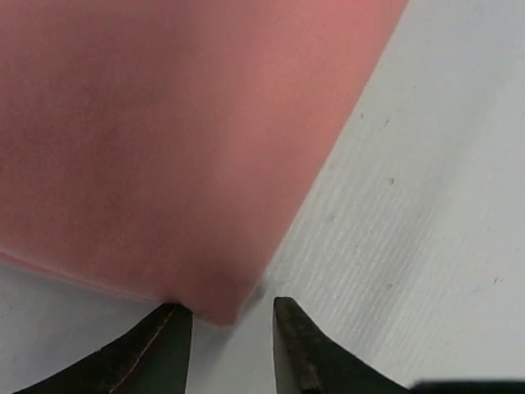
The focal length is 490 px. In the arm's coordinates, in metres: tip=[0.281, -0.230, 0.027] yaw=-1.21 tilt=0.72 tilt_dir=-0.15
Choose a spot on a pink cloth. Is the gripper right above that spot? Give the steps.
Pink cloth: at (111, 112)
Spot straight below the gripper: (225, 295)
Offset right in the picture ≈ -0.032 m
Offset up in the picture ≈ 0.055 m
Picture right, in the arm's axes = (cos(yaw), sin(yaw)) = (cos(-1.21), sin(-1.21)) = (0.353, -0.936)
Picture up, in the arm's axes = (-sin(yaw), cos(yaw)) = (0.936, 0.353)
Move = offset right × picture right + offset up × picture up = -0.032 × (0.353, -0.936) + 0.055 × (0.936, 0.353) = (0.040, 0.049) m
Goal = tip + move = (0.281, -0.230) + (0.040, 0.049) = (0.321, -0.181) m
Distance to move = √(0.040² + 0.049²) = 0.063 m
Lined up (within 0.02 m)? 0.063 ≥ 0.02, so no
